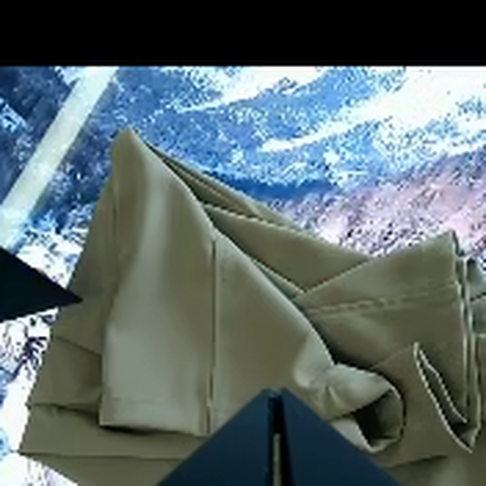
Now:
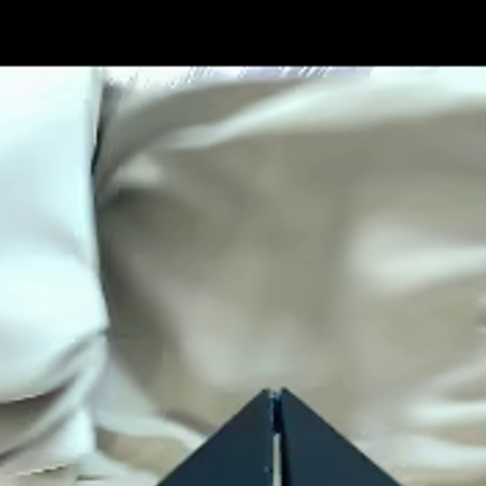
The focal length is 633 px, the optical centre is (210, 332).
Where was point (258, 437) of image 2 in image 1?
on the gripper
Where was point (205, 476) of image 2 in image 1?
on the gripper
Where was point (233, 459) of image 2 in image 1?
on the gripper
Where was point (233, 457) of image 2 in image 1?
on the gripper
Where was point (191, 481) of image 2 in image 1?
on the gripper
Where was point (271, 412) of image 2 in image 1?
on the gripper
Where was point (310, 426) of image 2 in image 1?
on the gripper
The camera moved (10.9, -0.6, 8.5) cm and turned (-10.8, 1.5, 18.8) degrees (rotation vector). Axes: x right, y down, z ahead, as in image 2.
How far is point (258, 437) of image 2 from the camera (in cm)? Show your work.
Same point in image 1: it moves with the camera, so can't triangulate
Depth by eye ~ 13.3 cm
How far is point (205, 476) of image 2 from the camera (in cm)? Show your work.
Same point in image 1: it moves with the camera, so can't triangulate
Depth by eye ~ 11.5 cm
